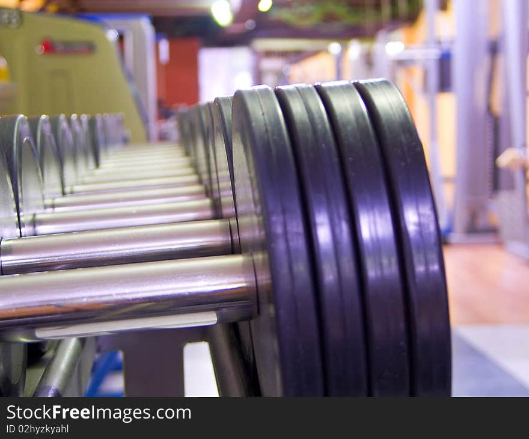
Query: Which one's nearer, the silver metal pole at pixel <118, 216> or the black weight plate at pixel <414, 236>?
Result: The black weight plate
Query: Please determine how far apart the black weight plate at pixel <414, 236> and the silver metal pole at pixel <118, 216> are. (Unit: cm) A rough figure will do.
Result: 27 cm
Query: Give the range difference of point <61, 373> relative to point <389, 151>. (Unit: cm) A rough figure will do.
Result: 12 cm
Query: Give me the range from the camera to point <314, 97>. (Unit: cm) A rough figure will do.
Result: 50 cm
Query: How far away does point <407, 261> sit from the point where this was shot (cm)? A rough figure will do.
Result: 46 cm
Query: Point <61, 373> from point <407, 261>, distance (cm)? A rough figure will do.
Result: 26 cm
